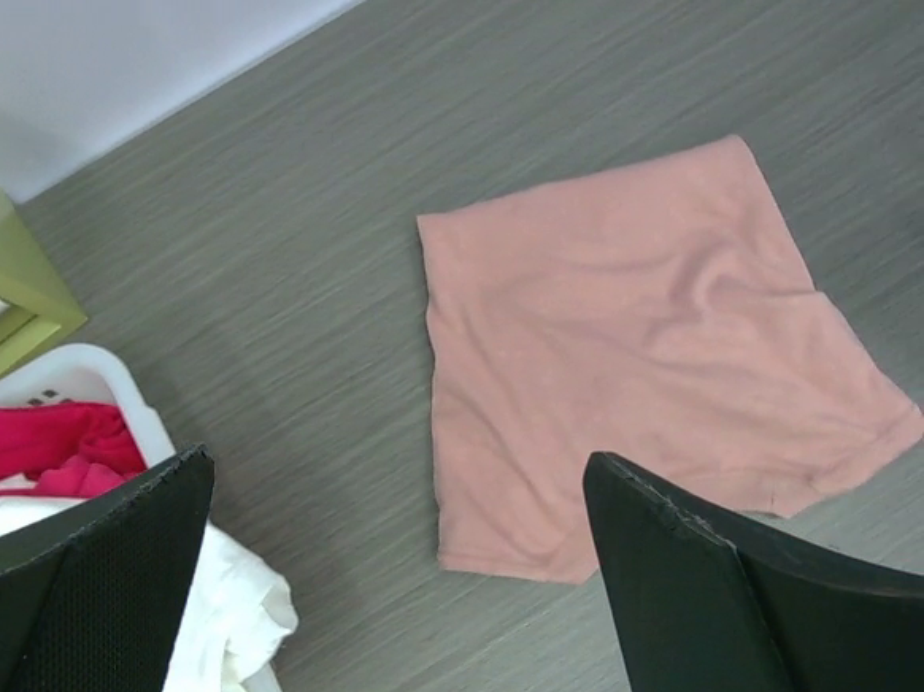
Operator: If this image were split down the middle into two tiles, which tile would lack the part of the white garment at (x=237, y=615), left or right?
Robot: Right.
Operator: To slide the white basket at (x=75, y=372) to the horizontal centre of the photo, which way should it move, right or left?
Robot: Right.
